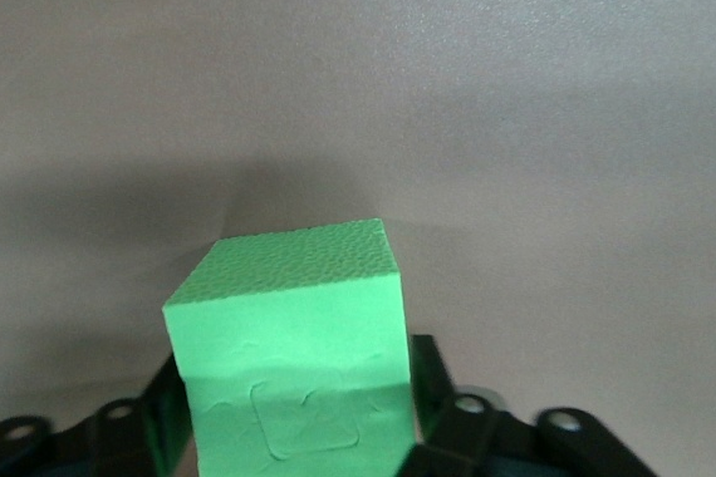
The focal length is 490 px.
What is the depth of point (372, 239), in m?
0.150
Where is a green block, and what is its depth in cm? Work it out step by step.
Position in the image: (288, 326)
Endpoints: (181, 372), (406, 344)
Size in the image = √((406 - 181)² + (372 - 344)²) = 227 px
Real size ≈ 5.7 cm
Distance = focal length · real size / size in the image = 490 · 5.7 / 227 = 12.3 cm
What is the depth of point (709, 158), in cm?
17.1
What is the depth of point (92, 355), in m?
0.183
